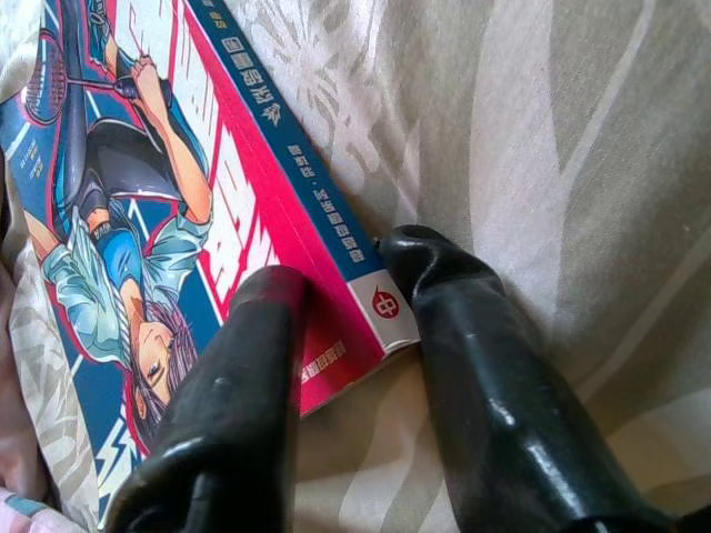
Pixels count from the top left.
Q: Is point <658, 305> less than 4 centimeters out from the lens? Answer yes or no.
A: No
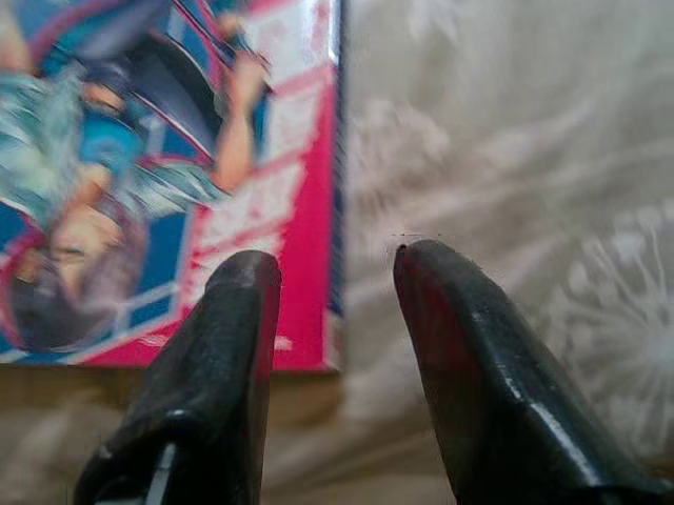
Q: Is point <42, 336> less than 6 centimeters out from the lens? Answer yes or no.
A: No
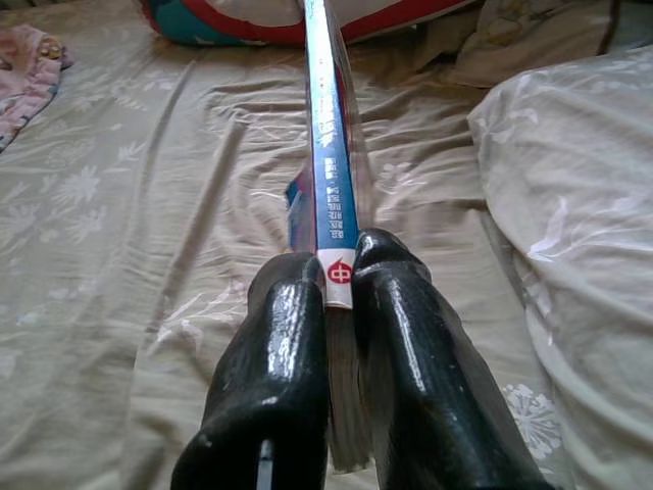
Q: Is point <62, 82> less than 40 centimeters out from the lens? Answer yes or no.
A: No
